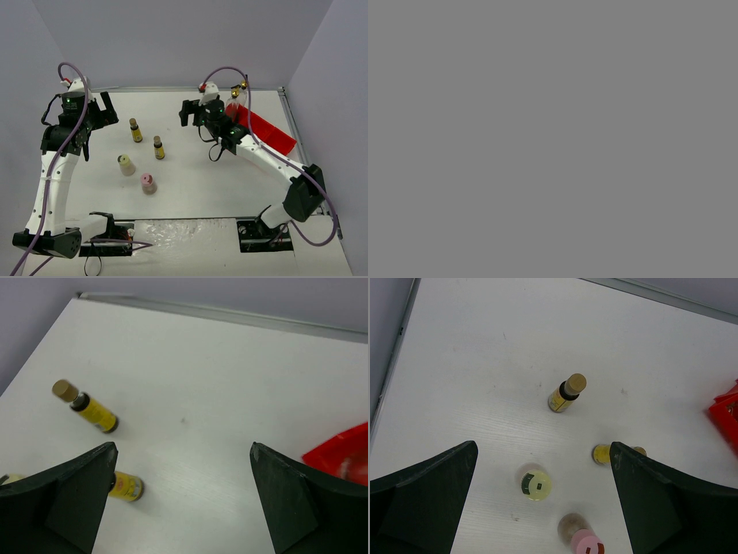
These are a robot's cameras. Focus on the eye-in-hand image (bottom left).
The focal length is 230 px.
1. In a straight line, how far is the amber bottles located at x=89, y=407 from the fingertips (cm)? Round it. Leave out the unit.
27
